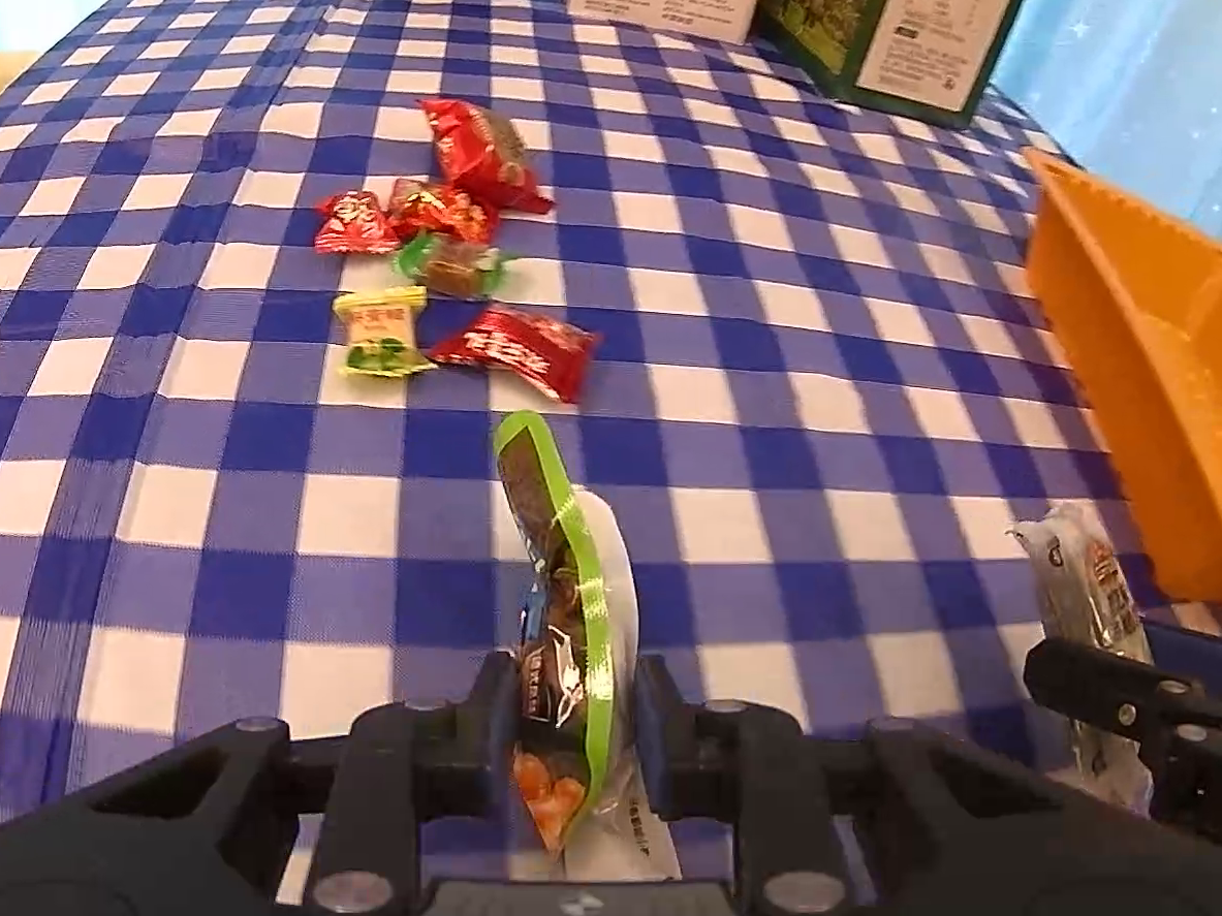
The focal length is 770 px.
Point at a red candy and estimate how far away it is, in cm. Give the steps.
Pixel: (545, 350)
Edge pixels: (462, 330), (586, 369)
Size in pixels = √((586 − 462)² + (369 − 330)²) = 130 px
Actual size ≈ 4.3 cm
Distance = focal length × actual size / size in pixels = 770 × 4.3 / 130 = 25.5 cm
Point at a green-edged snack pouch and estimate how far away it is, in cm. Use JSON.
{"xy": [568, 746], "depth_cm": 14.2}
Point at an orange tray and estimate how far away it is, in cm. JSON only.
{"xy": [1199, 354], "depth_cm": 38.4}
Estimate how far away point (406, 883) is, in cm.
6.1
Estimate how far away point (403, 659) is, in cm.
19.4
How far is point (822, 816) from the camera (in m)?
0.072
